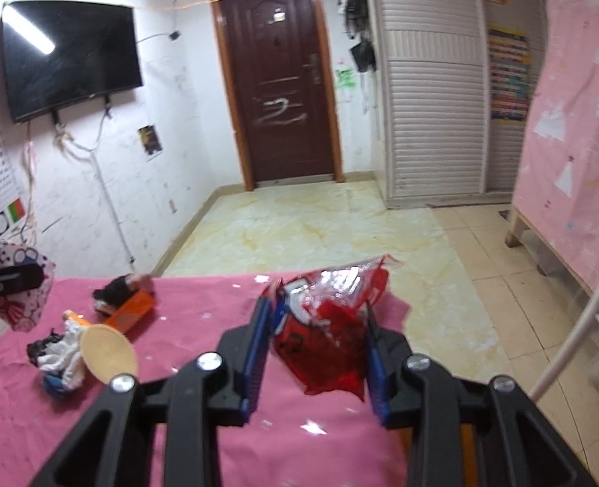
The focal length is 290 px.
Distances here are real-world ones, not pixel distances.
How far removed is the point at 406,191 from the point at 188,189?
1634 mm

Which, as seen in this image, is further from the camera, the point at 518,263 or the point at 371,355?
the point at 518,263

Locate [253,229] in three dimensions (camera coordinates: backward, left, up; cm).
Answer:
(-204.8, 32.3, 9.8)

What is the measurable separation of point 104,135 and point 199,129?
1221 millimetres

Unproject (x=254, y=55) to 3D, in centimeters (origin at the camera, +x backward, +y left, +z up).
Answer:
(-206.5, 39.3, 156.4)

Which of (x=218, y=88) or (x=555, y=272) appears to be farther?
(x=218, y=88)

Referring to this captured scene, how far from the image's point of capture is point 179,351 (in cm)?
26.4

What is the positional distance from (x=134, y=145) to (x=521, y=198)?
221.2cm

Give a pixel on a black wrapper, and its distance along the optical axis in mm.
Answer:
(115, 293), 304 mm

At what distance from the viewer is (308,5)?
1785 millimetres

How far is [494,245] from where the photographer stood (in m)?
1.47

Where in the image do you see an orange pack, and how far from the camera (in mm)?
(133, 312), 288 mm

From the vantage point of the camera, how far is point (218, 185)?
8.826ft

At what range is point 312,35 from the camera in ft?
6.33

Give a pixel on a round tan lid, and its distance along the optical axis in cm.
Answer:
(108, 352), 23.6 cm

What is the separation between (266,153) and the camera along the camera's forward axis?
2535 mm

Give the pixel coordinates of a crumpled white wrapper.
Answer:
[65, 357]

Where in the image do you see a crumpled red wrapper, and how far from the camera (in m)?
(332, 319), 0.096 m

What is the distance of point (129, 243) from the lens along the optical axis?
4.731ft

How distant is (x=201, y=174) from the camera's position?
2.38 metres

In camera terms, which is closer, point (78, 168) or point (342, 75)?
point (78, 168)

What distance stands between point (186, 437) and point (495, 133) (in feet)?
7.40
